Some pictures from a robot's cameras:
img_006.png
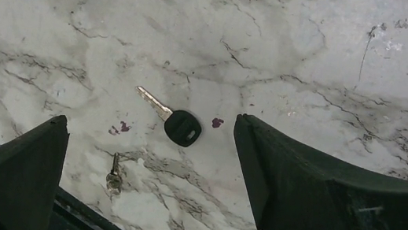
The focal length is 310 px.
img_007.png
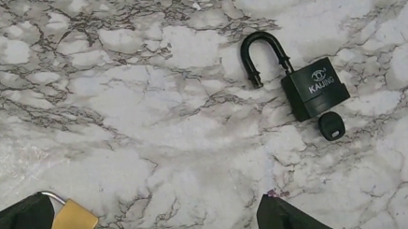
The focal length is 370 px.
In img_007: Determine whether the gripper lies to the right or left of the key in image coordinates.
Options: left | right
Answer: left
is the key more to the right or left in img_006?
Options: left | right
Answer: left
